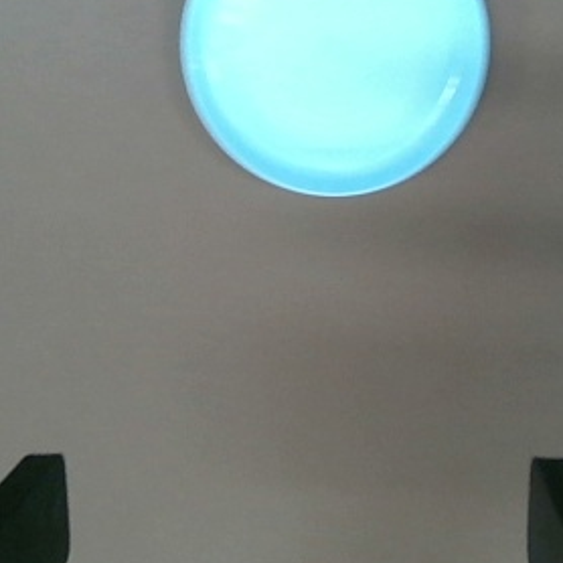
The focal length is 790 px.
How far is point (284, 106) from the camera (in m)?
0.50
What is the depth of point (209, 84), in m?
0.49
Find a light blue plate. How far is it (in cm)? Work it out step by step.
Position in the image: (333, 19)
Edge pixels: (182, 32), (487, 52)
Size in pixels = √((487 - 182)² + (52 - 32)²) = 306 px
True size ≈ 18.9 cm
Depth = focal length × true size / size in pixels = 790 × 18.9 / 306 = 48.8 cm
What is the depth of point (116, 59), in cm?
49.7
